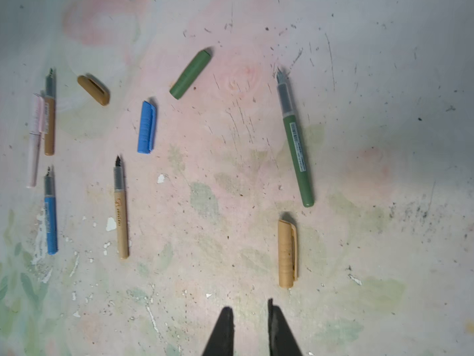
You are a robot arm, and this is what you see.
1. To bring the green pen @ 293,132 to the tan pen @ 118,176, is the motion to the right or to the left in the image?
left
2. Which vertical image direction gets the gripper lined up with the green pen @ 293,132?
up
